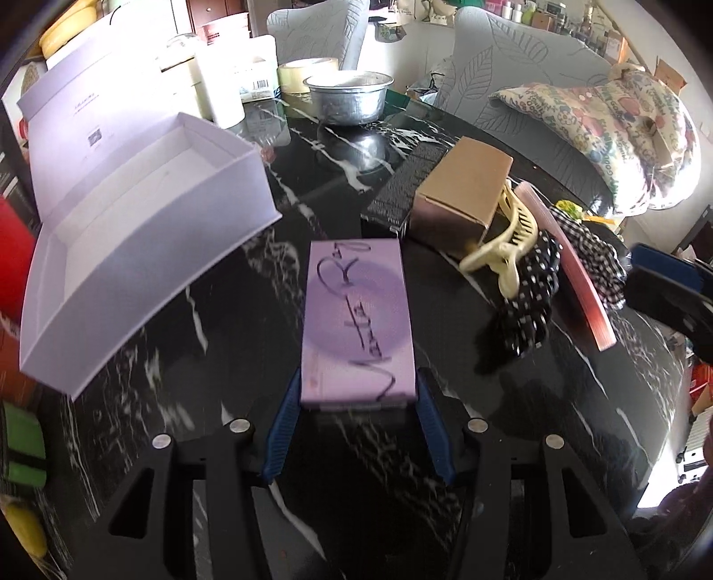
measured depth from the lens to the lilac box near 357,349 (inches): 4.7
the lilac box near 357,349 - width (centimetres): 4.9
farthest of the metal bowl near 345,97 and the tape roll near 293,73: tape roll
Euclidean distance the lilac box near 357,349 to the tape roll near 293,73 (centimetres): 44.3
